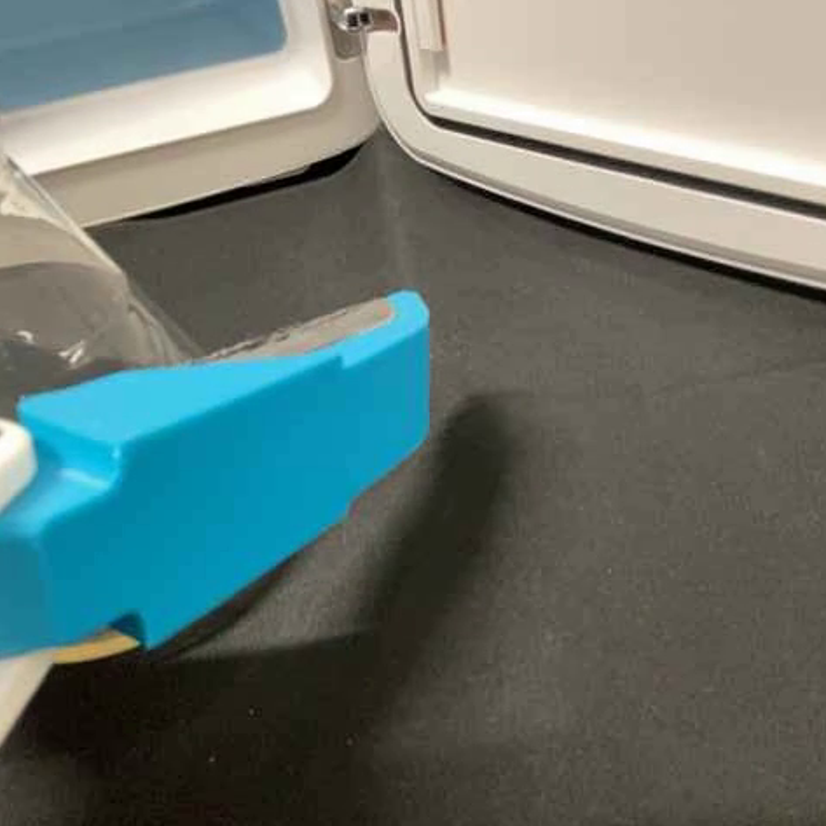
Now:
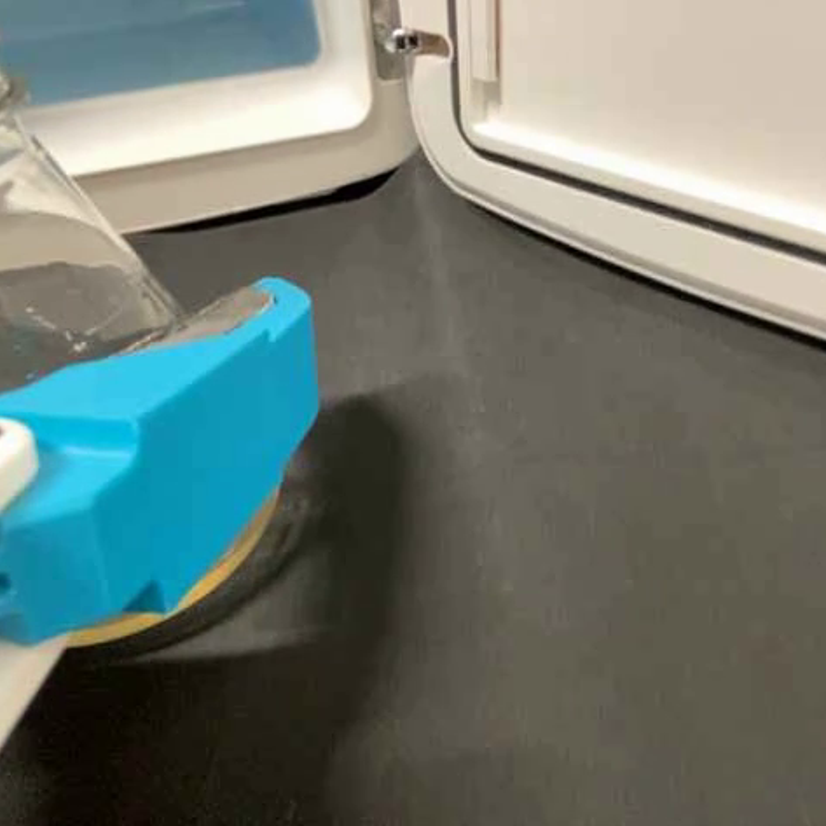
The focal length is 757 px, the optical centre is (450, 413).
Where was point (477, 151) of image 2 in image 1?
[433, 120]
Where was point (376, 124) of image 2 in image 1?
[339, 102]
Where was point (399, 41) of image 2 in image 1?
[350, 19]
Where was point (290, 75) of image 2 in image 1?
[259, 61]
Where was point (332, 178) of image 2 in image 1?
[303, 157]
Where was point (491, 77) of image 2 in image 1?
[438, 46]
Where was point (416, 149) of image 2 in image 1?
[378, 123]
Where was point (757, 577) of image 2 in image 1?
[686, 495]
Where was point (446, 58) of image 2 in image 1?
[395, 32]
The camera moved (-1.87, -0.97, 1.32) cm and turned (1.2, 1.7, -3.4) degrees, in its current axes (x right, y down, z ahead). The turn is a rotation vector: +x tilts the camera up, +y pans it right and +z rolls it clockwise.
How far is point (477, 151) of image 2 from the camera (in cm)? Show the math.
Match in image 1: (433, 120)
Lens distortion: small
Without the rotation = (433, 120) rotated by (-1.2, -1.7, 3.4) degrees = (428, 137)
Parallax in x = 428 − 477 = -49 px
Pixels from centre = 428 − 450 = -22 px
Depth = (focal length × move right − pixels from centre × move ahead) ÷ parallax = (757 × (-1.87) − (-22) × 1.32) ÷ (-49) = (-1415.59 − (-29.04)) ÷ (-49) = -1386.55 ÷ (-49) = 28.3 cm
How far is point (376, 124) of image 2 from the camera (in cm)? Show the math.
Match in image 1: (339, 102)
Lens distortion: small
Without the rotation = (339, 102) rotated by (-1.2, -1.7, 3.4) degrees = (335, 112)
Parallax in x = 335 − 376 = -41 px
Pixels from centre = 335 − 450 = -115 px
Depth = (focal length × move right − pixels from centre × move ahead) ÷ parallax = (757 × (-1.87) − (-115) × 1.32) ÷ (-41) = (-1415.59 − (-151.8)) ÷ (-41) = -1263.79 ÷ (-41) = 30.8 cm
